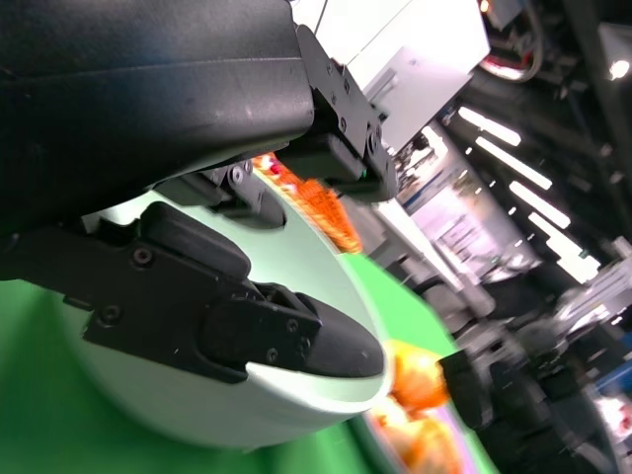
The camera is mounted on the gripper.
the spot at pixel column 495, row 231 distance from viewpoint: 5720 mm
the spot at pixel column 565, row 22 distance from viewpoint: 3752 mm
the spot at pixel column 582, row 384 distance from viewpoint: 268 mm
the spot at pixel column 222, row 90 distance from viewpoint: 67 mm
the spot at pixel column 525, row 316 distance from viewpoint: 1890 mm
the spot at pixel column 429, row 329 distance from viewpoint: 777 mm
